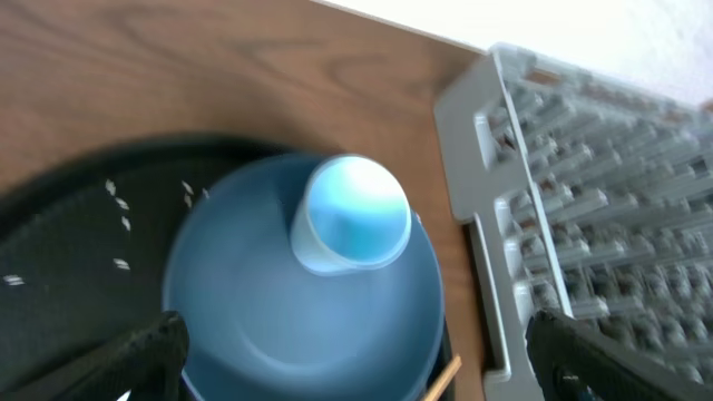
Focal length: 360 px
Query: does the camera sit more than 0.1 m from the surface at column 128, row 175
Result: yep
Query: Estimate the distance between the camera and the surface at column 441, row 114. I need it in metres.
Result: 0.430 m
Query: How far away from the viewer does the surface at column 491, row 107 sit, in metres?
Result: 0.363 m
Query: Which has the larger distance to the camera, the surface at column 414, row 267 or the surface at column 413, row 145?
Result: the surface at column 413, row 145
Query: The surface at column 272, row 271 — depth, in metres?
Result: 0.290 m
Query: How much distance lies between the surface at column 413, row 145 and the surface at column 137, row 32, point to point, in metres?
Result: 0.290 m
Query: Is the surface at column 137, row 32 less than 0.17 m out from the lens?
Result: nope
